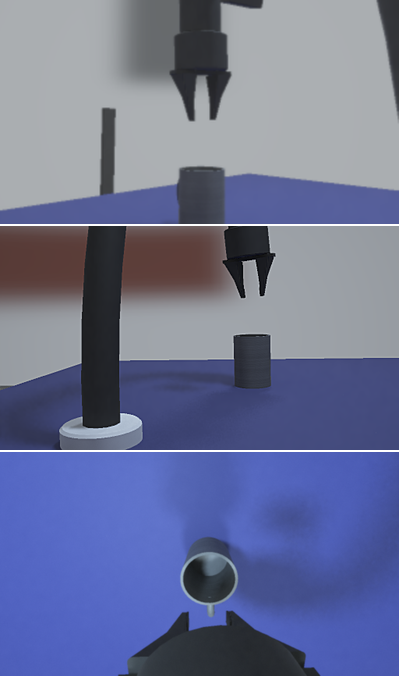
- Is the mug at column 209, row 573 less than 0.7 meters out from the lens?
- Yes
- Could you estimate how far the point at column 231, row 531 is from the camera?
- The point at column 231, row 531 sits about 0.293 meters away.
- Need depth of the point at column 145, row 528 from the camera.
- That's 0.296 meters.
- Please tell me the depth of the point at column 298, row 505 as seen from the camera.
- Estimated at 0.279 meters.
